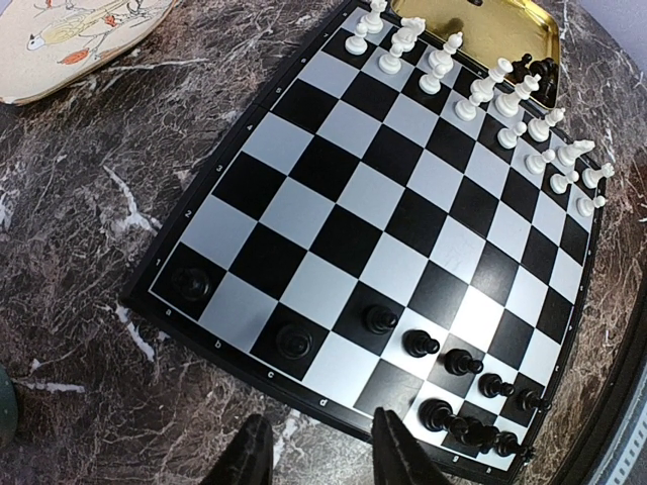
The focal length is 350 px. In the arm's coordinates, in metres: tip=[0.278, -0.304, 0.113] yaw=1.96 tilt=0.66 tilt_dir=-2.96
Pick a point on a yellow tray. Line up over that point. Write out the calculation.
Yellow tray: at (509, 29)
Where the gripper would land: (298, 382)
Error right in the picture: about 0.220 m
Error up in the picture: about 0.310 m
Picture right, in the arm's axes = (cos(yaw), sin(yaw)) = (cos(1.96), sin(1.96)) = (-0.379, 0.925)
Picture up, in the arm's axes = (-sin(yaw), cos(yaw)) = (-0.925, -0.379)
Move = error right * picture right + error up * picture up = 0.220 * (-0.379, 0.925) + 0.310 * (-0.925, -0.379) = (-0.370, 0.086) m
Target = tip + move = (0.278, -0.304) + (-0.370, 0.086) = (-0.092, -0.218) m
Length of the move = sqrt((-0.370)^2 + 0.086^2) = 0.380 m
Already lined up (within 0.02 m)? 0.380 >= 0.02, so no
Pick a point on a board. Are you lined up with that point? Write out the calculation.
Board: at (349, 196)
Where the gripper would land: (298, 382)
Error right in the picture: about 0.030 m
Error up in the picture: about 0.102 m
Picture right, in the arm's axes = (cos(yaw), sin(yaw)) = (cos(1.96), sin(1.96)) = (-0.379, 0.925)
Picture up, in the arm's axes = (-sin(yaw), cos(yaw)) = (-0.925, -0.379)
Move = error right * picture right + error up * picture up = 0.030 * (-0.379, 0.925) + 0.102 * (-0.925, -0.379) = (-0.106, -0.011) m
Target = tip + move = (0.278, -0.304) + (-0.106, -0.011) = (0.172, -0.315) m
Length of the move = sqrt((-0.106)^2 + (-0.011)^2) = 0.107 m
Lined up (within 0.02 m)? 0.107 >= 0.02, so no
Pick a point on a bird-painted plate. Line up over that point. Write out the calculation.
Bird-painted plate: at (55, 40)
Where the gripper would land: (298, 382)
Error right in the picture: about -0.210 m
Error up in the picture: about 0.249 m
Picture right, in the arm's axes = (cos(yaw), sin(yaw)) = (cos(1.96), sin(1.96)) = (-0.379, 0.925)
Picture up, in the arm's axes = (-sin(yaw), cos(yaw)) = (-0.925, -0.379)
Move = error right * picture right + error up * picture up = -0.210 * (-0.379, 0.925) + 0.249 * (-0.925, -0.379) = (-0.151, -0.289) m
Target = tip + move = (0.278, -0.304) + (-0.151, -0.289) = (0.127, -0.593) m
Length of the move = sqrt((-0.151)^2 + (-0.289)^2) = 0.326 m
Already lined up (within 0.02 m)? 0.326 >= 0.02, so no
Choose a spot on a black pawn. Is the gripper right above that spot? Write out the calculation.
Black pawn: at (419, 343)
Where the gripper would land: (298, 382)
Error right in the picture: about 0.064 m
Error up in the picture: about 0.019 m
Picture right, in the arm's axes = (cos(yaw), sin(yaw)) = (cos(1.96), sin(1.96)) = (-0.379, 0.925)
Picture up, in the arm's axes = (-sin(yaw), cos(yaw)) = (-0.925, -0.379)
Move = error right * picture right + error up * picture up = 0.064 * (-0.379, 0.925) + 0.019 * (-0.925, -0.379) = (-0.042, 0.052) m
Target = tip + move = (0.278, -0.304) + (-0.042, 0.052) = (0.236, -0.252) m
Length of the move = sqrt((-0.042)^2 + 0.052^2) = 0.067 m
Lined up (within 0.02 m)? 0.067 >= 0.02, so no
